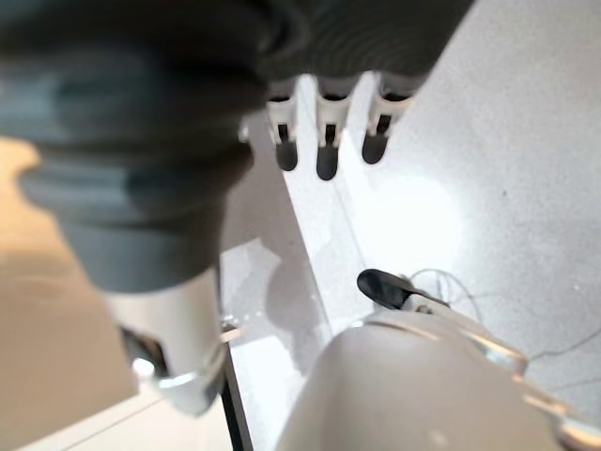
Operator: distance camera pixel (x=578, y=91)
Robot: 57.3 centimeters
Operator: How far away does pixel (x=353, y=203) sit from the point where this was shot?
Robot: 71.4 centimeters
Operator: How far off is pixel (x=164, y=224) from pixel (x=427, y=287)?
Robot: 67.5 centimeters
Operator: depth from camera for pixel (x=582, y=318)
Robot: 55.2 centimeters
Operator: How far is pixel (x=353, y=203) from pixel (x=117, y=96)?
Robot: 69.6 centimeters
